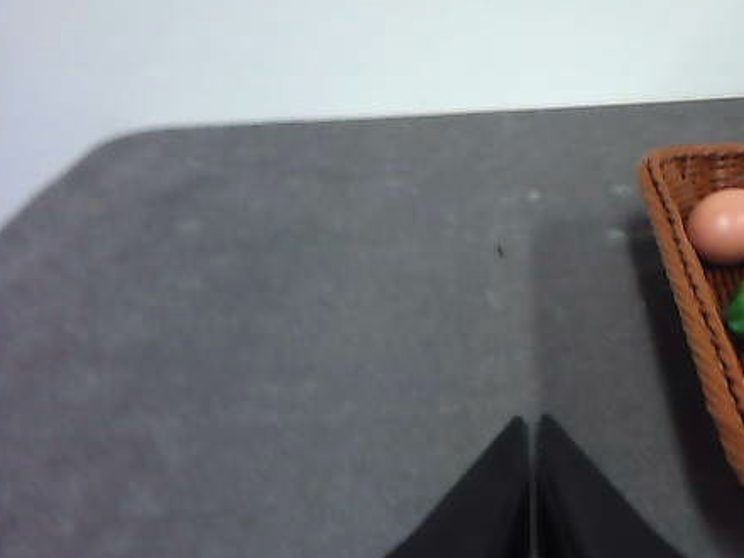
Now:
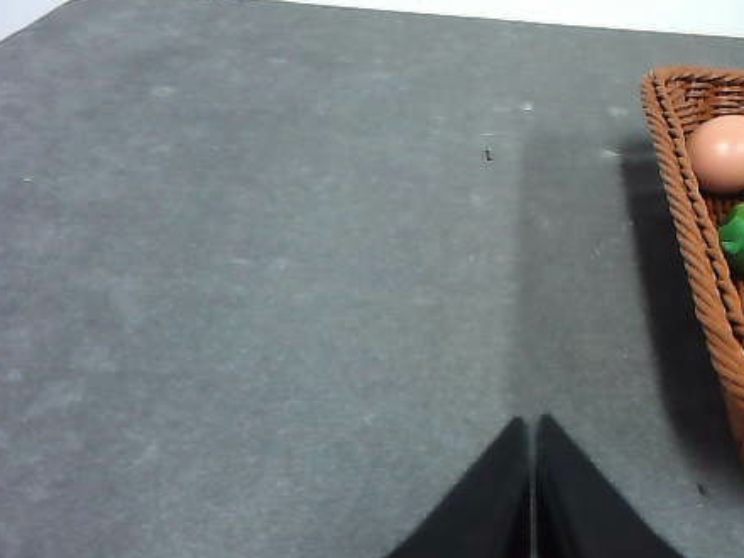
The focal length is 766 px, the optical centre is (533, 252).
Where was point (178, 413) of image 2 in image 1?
[223, 551]
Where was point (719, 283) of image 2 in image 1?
[726, 373]
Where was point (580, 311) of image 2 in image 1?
[601, 402]
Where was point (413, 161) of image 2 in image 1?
[428, 265]
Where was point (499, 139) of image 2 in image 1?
[509, 232]
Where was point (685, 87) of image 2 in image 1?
[681, 166]
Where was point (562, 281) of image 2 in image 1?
[581, 372]
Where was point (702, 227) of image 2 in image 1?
[706, 314]
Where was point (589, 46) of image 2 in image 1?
[588, 127]
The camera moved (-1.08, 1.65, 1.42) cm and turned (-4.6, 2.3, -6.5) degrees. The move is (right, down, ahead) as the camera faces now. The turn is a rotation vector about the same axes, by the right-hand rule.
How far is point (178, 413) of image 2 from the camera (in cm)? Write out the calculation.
In image 1: (223, 551)
Lens distortion: small
With the camera's turn undone = (223, 551) rotated by (4.6, -2.3, 6.5) degrees = (167, 449)
Disparity in y = 449 - 413 = 36 px
Pixels from centre = 449 - 252 = 197 px
Depth = (focal length * move down - pixels from centre * move ahead) / disparity = (766 * 1.65 - 197 * 1.42) / 36 = (1263.9 - 279.74) / 36 = 984.16 / 36 = 27.3 cm
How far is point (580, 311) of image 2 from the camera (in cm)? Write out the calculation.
In image 1: (601, 402)
Lens distortion: small
With the camera's turn undone = (601, 402) rotated by (4.6, -2.3, 6.5) degrees = (556, 344)
Disparity in y = 344 - 311 = 33 px
Pixels from centre = 344 - 252 = 92 px
Depth = (focal length * move down - pixels from centre * move ahead) / disparity = (766 * 1.65 - 92 * 1.42) / 33 = (1263.9 - 130.64) / 33 = 1133.26 / 33 = 34.3 cm
